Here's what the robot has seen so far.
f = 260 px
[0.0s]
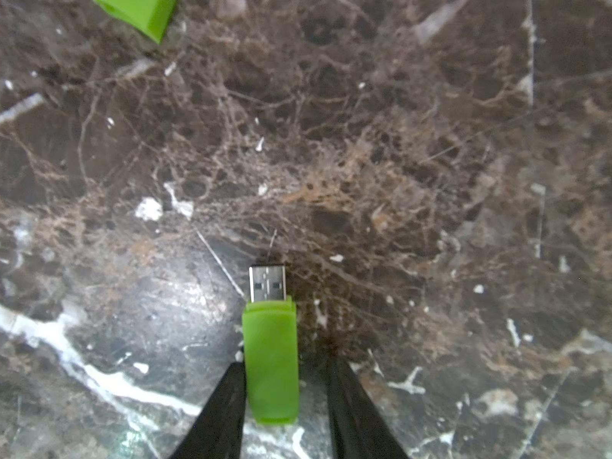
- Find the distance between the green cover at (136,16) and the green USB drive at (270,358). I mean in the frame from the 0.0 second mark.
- ~4.2 inches
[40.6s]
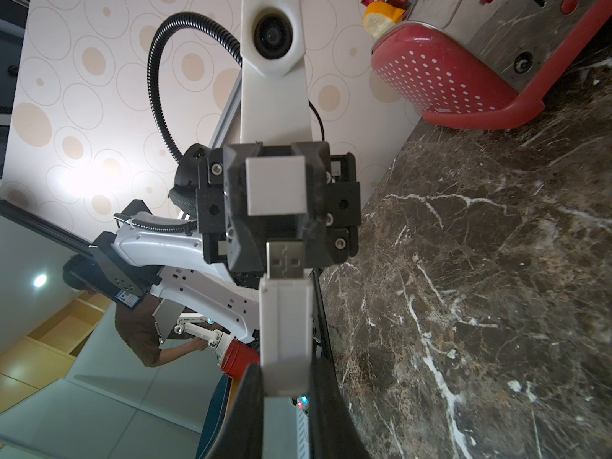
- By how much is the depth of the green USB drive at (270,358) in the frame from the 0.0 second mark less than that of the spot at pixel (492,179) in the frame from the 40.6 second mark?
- 10.3 inches
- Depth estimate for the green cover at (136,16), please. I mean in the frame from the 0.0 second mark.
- ~2.8 inches
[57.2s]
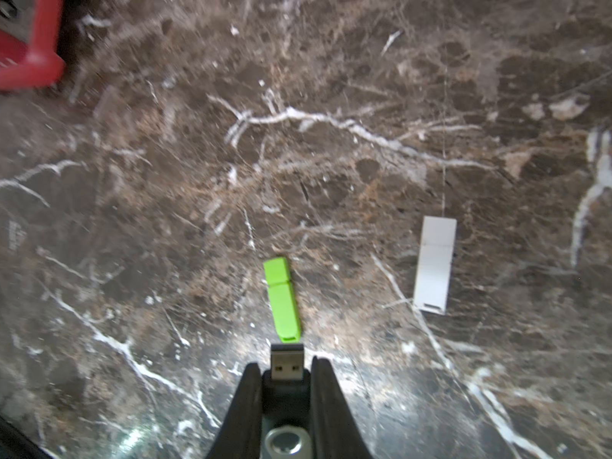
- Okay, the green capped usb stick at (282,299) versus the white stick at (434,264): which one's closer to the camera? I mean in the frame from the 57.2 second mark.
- the white stick
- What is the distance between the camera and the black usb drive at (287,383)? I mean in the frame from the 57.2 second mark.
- ~3.3 inches
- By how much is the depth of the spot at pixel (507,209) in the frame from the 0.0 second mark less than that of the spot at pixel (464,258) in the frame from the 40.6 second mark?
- 9.4 inches
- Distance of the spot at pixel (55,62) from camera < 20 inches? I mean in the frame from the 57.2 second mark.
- yes
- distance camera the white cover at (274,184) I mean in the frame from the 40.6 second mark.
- ~3.0 inches
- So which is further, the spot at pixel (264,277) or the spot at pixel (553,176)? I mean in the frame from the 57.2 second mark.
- the spot at pixel (264,277)
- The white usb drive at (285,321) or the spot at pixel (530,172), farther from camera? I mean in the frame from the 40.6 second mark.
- the spot at pixel (530,172)
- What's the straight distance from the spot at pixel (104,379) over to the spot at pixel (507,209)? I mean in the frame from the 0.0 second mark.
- ~6.3 inches
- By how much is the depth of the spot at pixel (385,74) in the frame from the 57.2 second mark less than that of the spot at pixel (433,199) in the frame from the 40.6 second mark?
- 9.9 inches
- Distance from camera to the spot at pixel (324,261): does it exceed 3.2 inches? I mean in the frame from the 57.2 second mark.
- yes
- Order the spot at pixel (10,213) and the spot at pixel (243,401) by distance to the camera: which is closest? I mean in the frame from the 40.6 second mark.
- the spot at pixel (243,401)
